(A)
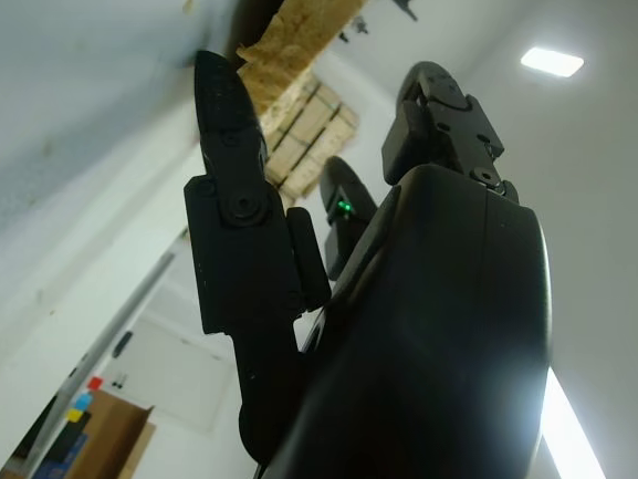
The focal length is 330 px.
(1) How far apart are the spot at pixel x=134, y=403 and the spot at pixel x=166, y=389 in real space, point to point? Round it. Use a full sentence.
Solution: A straight line from the spot at pixel x=134, y=403 to the spot at pixel x=166, y=389 would be 0.2 metres long.
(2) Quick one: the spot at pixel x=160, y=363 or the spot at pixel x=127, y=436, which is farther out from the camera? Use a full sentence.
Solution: Of the spot at pixel x=127, y=436 and the spot at pixel x=160, y=363, the camera is farther from the spot at pixel x=160, y=363.
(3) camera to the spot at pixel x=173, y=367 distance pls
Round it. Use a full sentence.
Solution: The depth of the spot at pixel x=173, y=367 is 2.7 metres.
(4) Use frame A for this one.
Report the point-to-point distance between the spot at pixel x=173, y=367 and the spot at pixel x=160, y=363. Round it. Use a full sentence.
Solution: The actual distance between the spot at pixel x=173, y=367 and the spot at pixel x=160, y=363 is close to 0.1 metres.
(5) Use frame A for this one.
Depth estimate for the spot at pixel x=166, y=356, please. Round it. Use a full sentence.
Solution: The distance between the lens and the spot at pixel x=166, y=356 is 2.8 metres.
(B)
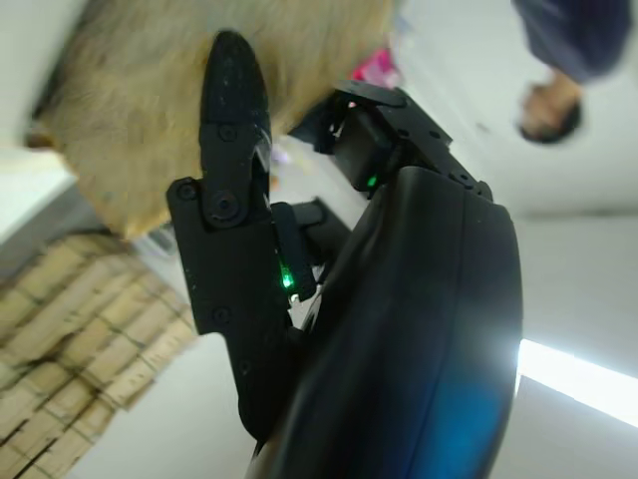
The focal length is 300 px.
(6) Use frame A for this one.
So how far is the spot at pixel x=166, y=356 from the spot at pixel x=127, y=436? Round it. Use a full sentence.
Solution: A string stretched from the spot at pixel x=166, y=356 to the spot at pixel x=127, y=436 would measure 0.6 metres.
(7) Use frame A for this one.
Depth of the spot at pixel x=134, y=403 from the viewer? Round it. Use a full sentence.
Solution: The scene depth at the spot at pixel x=134, y=403 is 2.5 metres.
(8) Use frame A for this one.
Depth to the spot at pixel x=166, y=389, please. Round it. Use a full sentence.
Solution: The spot at pixel x=166, y=389 sits 2.6 metres from the camera.
